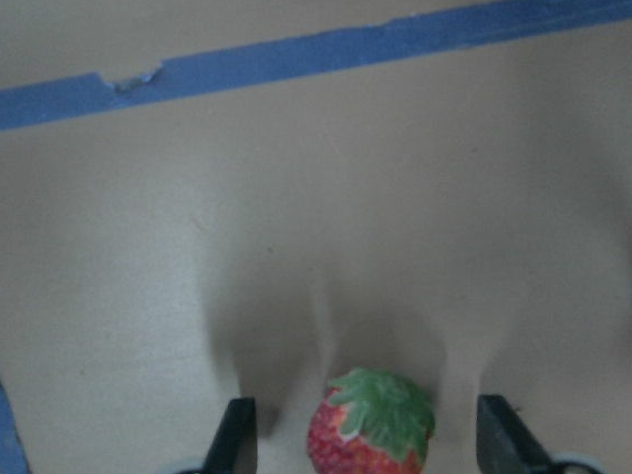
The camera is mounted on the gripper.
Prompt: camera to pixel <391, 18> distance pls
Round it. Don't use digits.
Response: thirteen centimetres

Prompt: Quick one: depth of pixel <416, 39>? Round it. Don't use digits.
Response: thirteen centimetres

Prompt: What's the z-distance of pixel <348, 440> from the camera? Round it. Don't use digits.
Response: twelve centimetres

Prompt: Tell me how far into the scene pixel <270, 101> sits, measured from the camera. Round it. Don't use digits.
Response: thirteen centimetres

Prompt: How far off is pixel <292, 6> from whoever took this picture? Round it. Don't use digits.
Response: thirteen centimetres

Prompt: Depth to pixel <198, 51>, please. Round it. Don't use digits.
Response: thirteen centimetres

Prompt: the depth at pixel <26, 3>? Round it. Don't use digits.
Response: thirteen centimetres

